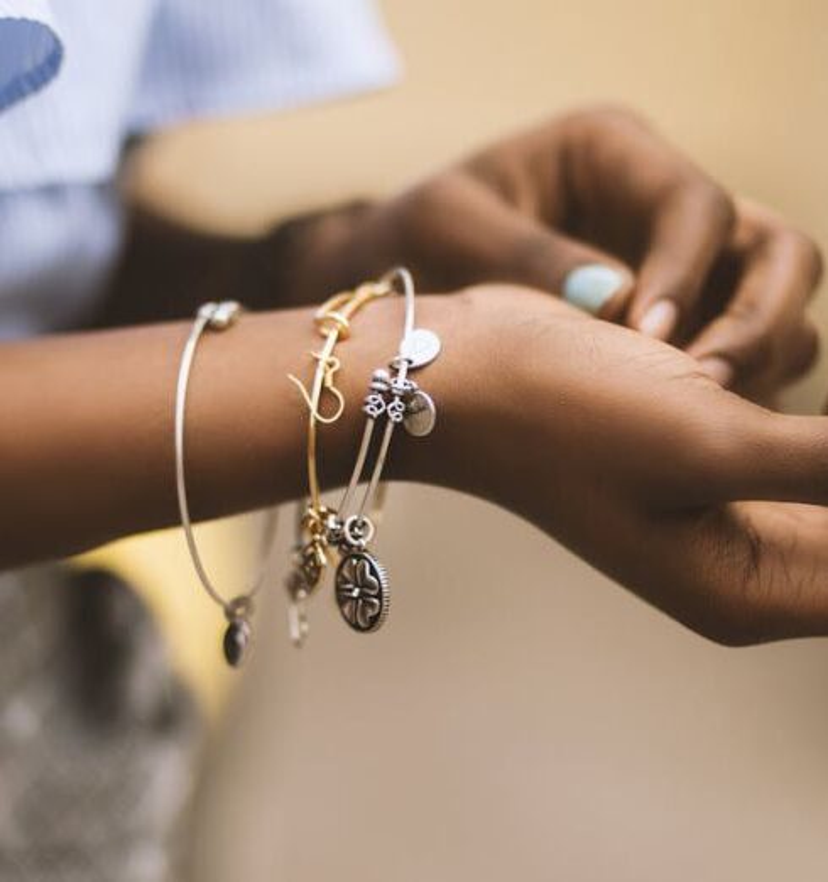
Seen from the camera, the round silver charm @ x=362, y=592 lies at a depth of 12.1 inches.
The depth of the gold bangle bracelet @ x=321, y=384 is 12.4 inches.
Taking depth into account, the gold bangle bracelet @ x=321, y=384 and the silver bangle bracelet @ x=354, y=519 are 1.1 inches apart.
